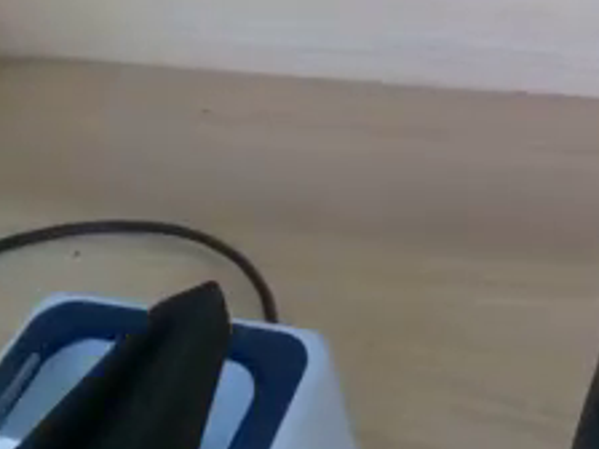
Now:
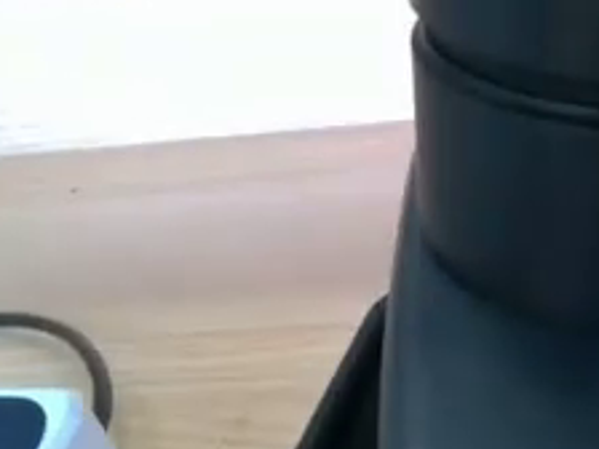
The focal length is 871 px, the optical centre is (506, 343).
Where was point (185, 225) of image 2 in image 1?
[302, 156]
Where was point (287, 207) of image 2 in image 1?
[388, 151]
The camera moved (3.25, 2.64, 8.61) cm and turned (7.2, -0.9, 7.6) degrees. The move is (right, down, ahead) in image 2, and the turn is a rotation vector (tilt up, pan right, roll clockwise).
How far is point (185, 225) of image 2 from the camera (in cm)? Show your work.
In image 1: (302, 156)
Lens distortion: small
Without the rotation = (302, 156) rotated by (-7.2, 0.9, -7.6) degrees = (304, 295)
Shift in x = 304 - 185 = 119 px
Pixels from centre = 304 - 506 = -202 px
Depth = (focal length × move right - pixels from centre × move ahead) / shift = (871 × 3.25 - (-202) × 8.61) / 119 = (2830.75 - (-1739.22)) / 119 = 4569.97 / 119 = 38.4 cm
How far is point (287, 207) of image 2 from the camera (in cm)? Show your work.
In image 1: (388, 151)
Lens distortion: small
Without the rotation = (388, 151) rotated by (-7.2, 0.9, -7.6) degrees = (387, 279)
Shift in x = 387 - 287 = 100 px
Pixels from centre = 387 - 506 = -119 px
Depth = (focal length × move right - pixels from centre × move ahead) / shift = (871 × 3.25 - (-119) × 8.61) / 100 = (2830.75 - (-1024.59)) / 100 = 3855.34 / 100 = 38.6 cm
